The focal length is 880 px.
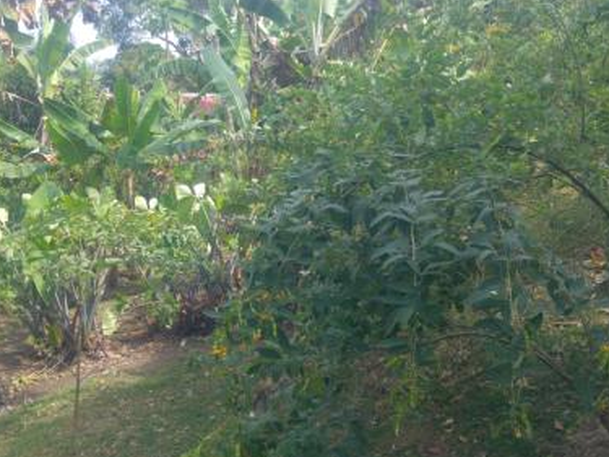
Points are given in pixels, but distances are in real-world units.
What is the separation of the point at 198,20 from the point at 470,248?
9833 millimetres

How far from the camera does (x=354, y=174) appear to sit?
3063mm

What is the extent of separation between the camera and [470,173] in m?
3.17

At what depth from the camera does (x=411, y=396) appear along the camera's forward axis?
258 centimetres

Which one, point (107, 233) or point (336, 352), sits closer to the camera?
point (336, 352)

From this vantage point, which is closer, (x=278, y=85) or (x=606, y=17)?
(x=606, y=17)

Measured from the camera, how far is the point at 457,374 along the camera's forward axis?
15.3ft

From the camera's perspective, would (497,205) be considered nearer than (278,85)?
Yes

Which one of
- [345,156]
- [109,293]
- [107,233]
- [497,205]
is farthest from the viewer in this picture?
[109,293]

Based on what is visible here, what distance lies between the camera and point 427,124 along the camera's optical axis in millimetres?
3461

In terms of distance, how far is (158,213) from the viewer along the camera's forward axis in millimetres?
7729

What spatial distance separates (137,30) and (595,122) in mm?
27775

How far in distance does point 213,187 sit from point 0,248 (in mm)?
2442

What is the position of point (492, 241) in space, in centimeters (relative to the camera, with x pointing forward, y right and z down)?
(263, 56, 4)

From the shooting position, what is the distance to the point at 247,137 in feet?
29.1

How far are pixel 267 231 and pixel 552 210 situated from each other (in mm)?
1458

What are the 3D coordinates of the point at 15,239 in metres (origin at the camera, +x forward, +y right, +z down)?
(6.91, -2.30, 0.09)

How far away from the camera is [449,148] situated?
3.20 meters

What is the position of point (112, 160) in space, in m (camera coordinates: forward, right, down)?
(10.42, -2.29, -0.82)

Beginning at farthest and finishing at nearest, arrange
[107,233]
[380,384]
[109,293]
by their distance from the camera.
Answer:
[109,293], [107,233], [380,384]

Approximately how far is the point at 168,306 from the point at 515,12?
478 cm

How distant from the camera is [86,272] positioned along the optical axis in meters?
6.79

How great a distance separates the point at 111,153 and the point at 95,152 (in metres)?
0.33
